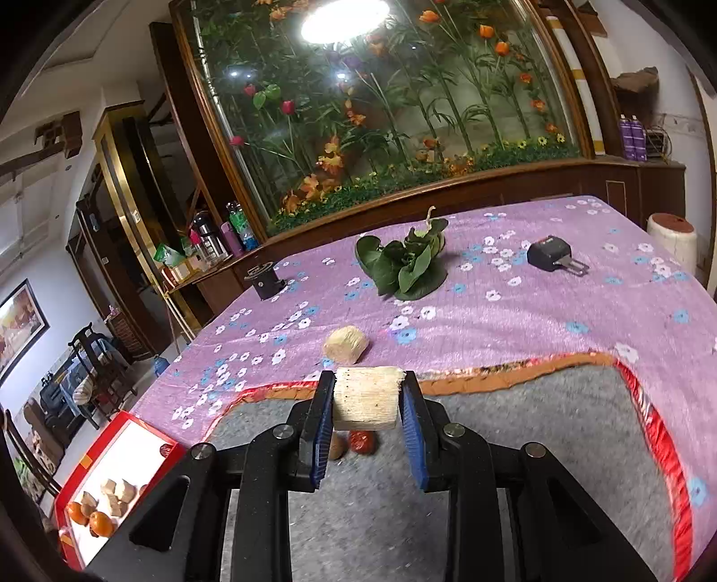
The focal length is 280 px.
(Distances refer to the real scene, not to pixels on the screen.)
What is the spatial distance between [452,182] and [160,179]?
7.572 feet

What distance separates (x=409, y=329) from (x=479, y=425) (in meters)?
0.142

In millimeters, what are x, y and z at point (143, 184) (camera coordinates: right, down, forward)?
(-1853, -1031, 1559)

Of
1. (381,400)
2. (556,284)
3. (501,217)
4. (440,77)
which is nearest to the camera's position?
(381,400)

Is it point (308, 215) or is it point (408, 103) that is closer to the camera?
point (408, 103)

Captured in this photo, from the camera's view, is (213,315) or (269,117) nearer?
(269,117)

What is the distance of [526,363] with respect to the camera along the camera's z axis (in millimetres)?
182

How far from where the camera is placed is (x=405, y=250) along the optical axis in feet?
1.214

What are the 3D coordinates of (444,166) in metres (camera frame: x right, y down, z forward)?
(0.369, -0.658, 1.129)

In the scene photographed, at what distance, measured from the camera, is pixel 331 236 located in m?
1.389

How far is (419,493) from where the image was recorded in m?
0.141

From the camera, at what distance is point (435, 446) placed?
68 mm

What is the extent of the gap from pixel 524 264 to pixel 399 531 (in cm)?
33.2

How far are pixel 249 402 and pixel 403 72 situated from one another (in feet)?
4.571

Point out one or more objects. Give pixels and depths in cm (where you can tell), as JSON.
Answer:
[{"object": "red date", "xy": [362, 442], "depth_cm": 17.4}, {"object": "larger pale chunk", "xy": [365, 395], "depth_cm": 10.5}, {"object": "grey mat", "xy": [532, 415], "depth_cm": 15.1}, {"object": "tray", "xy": [130, 430]}, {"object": "purple cloth", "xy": [493, 305], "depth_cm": 27.4}, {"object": "black plug", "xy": [549, 257], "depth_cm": 27.3}]

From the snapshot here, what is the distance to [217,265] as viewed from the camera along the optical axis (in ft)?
5.170

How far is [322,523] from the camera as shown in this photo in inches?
5.48

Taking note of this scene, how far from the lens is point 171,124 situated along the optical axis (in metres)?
2.691
